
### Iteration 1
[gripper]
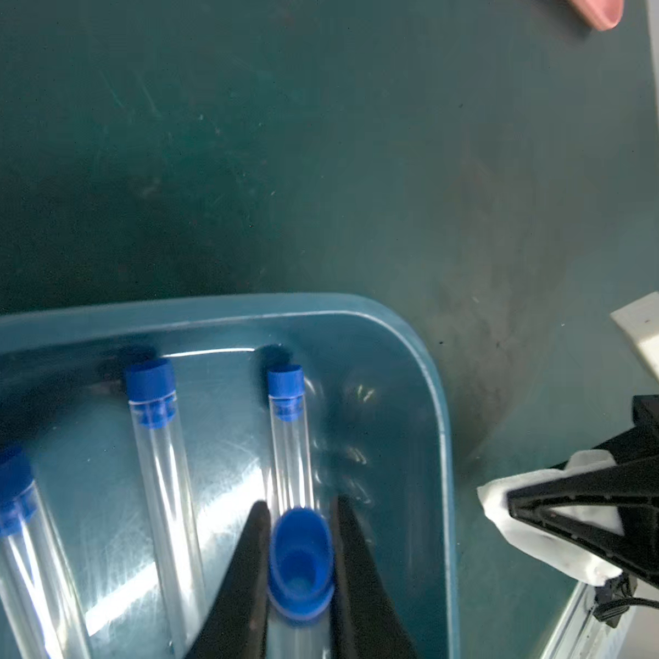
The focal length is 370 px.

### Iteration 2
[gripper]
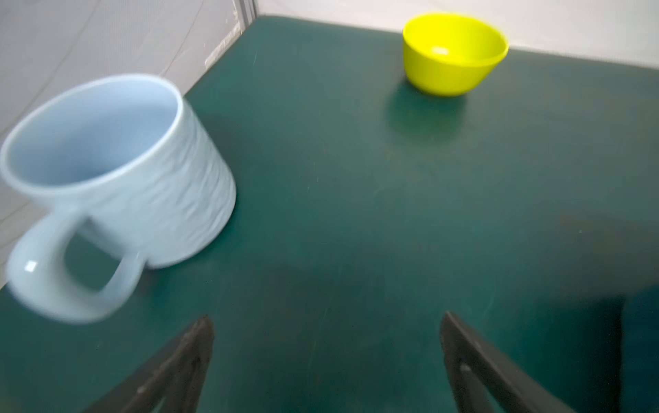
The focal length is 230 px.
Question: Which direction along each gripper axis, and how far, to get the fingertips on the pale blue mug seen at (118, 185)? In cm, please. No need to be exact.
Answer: 10 centimeters left, 4 centimeters up, 4 centimeters forward

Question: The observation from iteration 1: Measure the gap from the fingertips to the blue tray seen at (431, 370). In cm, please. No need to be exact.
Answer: 6 centimeters

